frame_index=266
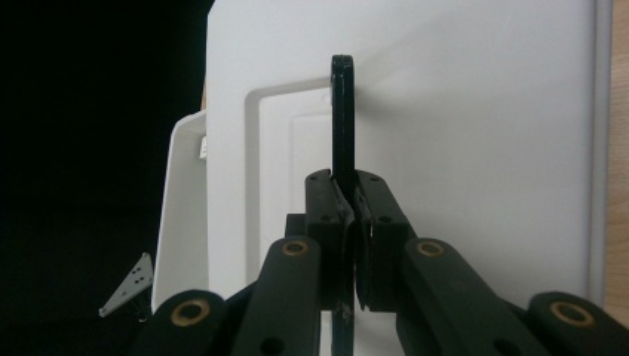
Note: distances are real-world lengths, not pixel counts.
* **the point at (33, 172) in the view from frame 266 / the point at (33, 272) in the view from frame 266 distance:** 303 millimeters
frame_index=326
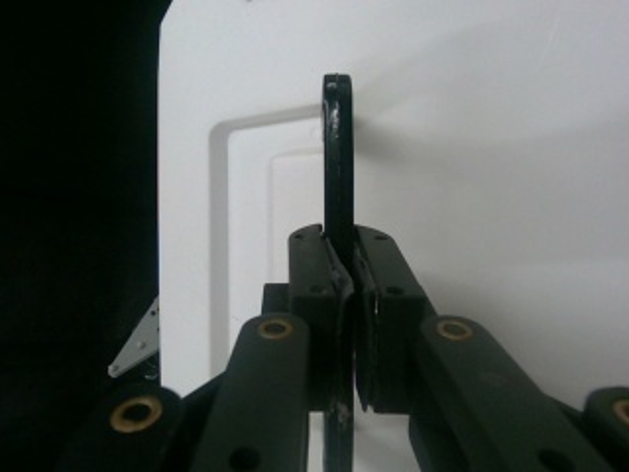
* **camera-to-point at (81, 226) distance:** 1062 millimeters
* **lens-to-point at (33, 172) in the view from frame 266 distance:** 994 millimeters
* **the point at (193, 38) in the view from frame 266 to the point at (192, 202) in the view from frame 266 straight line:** 1082 millimeters
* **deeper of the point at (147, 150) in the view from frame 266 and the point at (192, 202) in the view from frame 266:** the point at (147, 150) in the view from frame 266
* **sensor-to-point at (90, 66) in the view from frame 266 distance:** 1060 millimeters
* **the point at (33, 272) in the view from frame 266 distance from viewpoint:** 970 millimeters
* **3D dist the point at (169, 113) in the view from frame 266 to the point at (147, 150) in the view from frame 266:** 164 millimeters
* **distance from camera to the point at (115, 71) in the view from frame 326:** 1062 millimeters
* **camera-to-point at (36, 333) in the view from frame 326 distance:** 1006 millimeters
